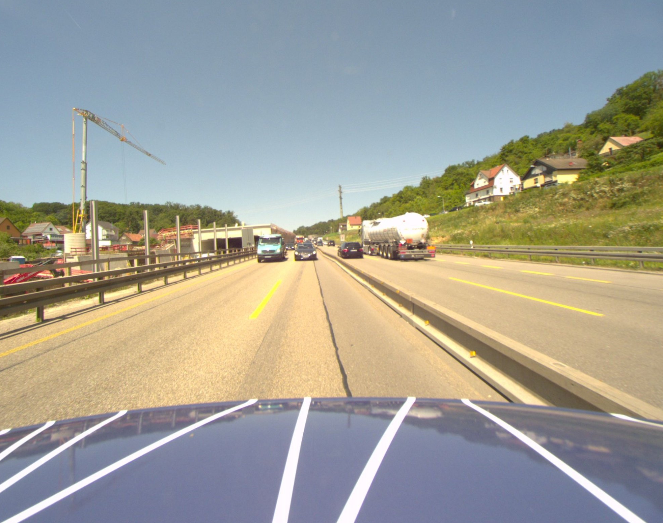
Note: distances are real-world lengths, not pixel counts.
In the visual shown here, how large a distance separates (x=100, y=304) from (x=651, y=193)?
153 ft

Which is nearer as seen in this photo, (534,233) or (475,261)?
(475,261)

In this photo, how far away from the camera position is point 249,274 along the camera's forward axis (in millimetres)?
16054

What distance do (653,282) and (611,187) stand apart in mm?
36503

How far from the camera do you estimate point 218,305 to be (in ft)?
27.1

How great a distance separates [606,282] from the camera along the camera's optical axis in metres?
10.9

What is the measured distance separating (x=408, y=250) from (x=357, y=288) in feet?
33.3

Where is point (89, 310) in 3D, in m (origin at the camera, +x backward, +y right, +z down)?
(-8.09, -6.75, 1.35)

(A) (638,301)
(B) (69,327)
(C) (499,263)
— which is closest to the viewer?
(B) (69,327)

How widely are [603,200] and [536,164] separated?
4685 centimetres

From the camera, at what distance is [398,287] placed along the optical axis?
1052cm

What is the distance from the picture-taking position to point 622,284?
1043 cm

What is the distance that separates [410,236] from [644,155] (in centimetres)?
6180

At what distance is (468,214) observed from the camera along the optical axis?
59.0m

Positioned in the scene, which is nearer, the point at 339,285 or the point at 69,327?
the point at 69,327

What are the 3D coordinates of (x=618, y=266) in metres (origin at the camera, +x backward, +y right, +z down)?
(-14.19, 12.14, 0.17)

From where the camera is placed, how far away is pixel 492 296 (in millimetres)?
8870

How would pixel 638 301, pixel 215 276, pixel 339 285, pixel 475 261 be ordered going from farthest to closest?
pixel 475 261 > pixel 215 276 > pixel 339 285 > pixel 638 301

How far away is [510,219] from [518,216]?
4766 mm

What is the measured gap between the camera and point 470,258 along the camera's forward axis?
2358 cm

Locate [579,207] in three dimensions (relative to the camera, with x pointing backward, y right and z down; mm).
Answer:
(-39041, 29376, -6629)

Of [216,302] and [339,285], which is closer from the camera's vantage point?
[216,302]

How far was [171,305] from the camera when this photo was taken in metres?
8.45
